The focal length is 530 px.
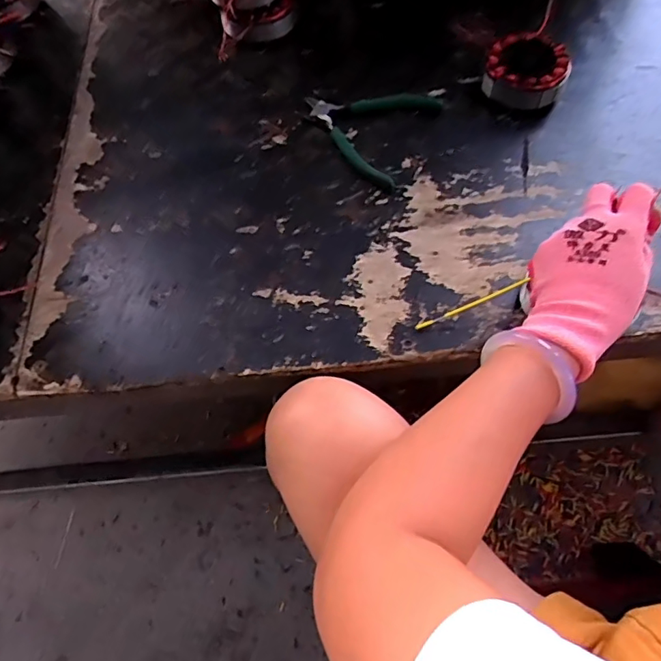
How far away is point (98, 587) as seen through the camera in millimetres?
892

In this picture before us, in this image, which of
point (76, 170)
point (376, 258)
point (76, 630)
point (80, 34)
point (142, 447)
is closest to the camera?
point (376, 258)

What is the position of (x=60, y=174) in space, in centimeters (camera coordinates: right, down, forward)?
(-28.1, -16.3, 55.1)

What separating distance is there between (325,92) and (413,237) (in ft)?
0.691

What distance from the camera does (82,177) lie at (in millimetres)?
546

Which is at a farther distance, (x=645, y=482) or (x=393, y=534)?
(x=645, y=482)

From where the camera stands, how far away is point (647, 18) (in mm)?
616

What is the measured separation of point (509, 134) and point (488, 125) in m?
0.024

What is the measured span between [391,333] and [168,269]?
0.692 feet

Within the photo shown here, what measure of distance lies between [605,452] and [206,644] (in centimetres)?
73.5

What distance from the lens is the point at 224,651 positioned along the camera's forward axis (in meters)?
0.841

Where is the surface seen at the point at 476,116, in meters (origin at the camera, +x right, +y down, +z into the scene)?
(0.155, -0.227, 0.559)

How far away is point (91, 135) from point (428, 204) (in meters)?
0.368

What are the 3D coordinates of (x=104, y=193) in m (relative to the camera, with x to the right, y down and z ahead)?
(-0.229, -0.139, 0.537)

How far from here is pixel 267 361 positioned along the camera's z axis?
0.446 meters

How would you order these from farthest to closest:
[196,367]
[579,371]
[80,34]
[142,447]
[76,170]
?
1. [142,447]
2. [80,34]
3. [76,170]
4. [196,367]
5. [579,371]

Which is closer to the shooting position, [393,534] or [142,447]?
[393,534]

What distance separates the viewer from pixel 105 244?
1.660ft

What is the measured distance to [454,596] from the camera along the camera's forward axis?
248 mm

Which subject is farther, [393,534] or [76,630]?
[76,630]

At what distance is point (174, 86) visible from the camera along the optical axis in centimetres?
59.8

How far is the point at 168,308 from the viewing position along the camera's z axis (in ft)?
1.539

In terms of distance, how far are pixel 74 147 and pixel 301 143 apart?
24.4cm
